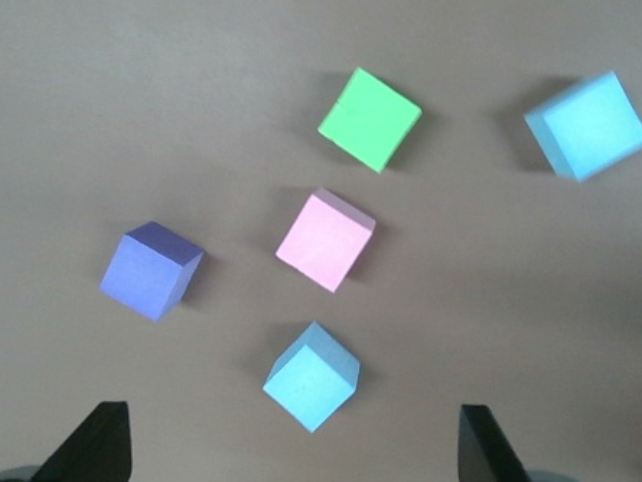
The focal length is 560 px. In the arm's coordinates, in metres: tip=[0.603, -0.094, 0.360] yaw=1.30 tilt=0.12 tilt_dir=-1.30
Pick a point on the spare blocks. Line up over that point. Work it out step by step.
Spare blocks: at (325, 241)
Going straight down, the gripper lands at: (354, 245)
Error right in the image ≈ -0.025 m
Error up in the image ≈ 0.003 m
Image right, in the arm's axes = (cos(yaw), sin(yaw)) = (cos(1.30), sin(1.30)) = (0.267, 0.964)
Image up, in the arm's axes = (-sin(yaw), cos(yaw)) = (-0.964, 0.267)
Move = error right × image right + error up × image up = -0.025 × (0.267, 0.964) + 0.003 × (-0.964, 0.267) = (-0.010, -0.023) m
New position = tip + move = (0.603, -0.094) + (-0.010, -0.023) = (0.593, -0.117) m
Distance to move = √((-0.010)² + (-0.023)²) = 0.025 m
Lined up before moving (within 0.02 m)? 0.025 ≥ 0.02, so no
